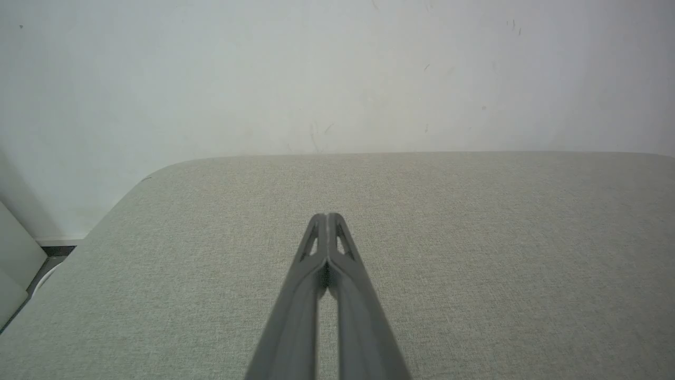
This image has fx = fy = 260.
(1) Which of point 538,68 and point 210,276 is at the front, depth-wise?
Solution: point 210,276
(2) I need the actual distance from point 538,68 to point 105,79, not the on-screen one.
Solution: roughly 899 millimetres
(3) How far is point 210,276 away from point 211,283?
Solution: roughly 8 millimetres
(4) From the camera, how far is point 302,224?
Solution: roughly 279 millimetres
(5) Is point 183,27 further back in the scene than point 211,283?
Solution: yes
